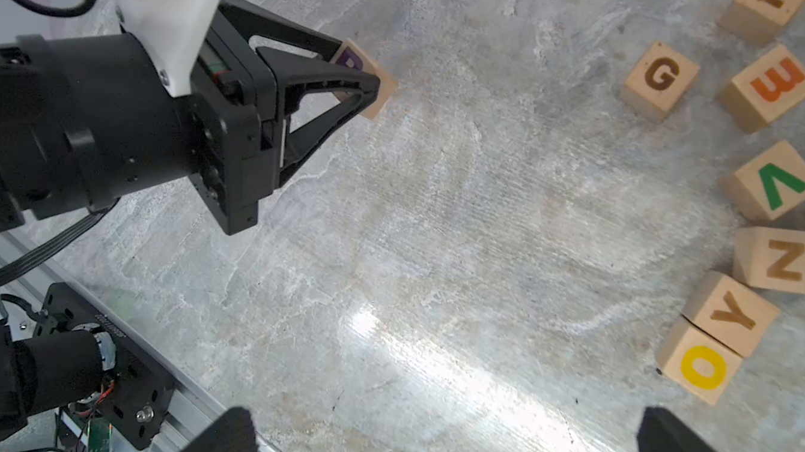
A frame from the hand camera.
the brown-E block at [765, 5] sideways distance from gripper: right by 16.5 cm
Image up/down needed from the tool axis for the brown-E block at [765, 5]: up
